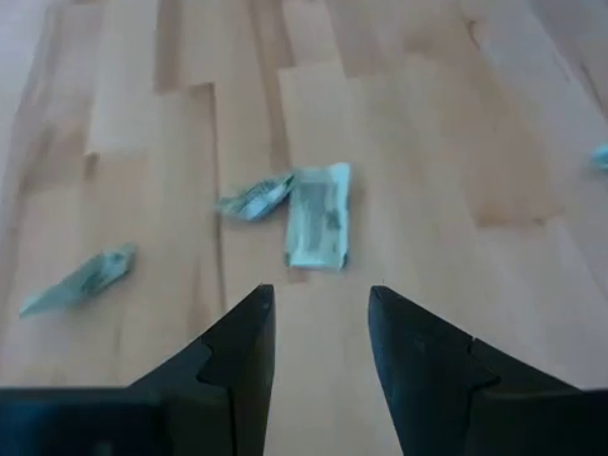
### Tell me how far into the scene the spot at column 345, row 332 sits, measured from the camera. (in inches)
7 inches.

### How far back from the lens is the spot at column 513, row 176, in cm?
22 centimeters.

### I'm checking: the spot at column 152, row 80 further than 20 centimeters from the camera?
Yes.

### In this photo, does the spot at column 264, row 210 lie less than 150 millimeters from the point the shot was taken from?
No.

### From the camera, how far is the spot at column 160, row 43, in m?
0.30 meters.

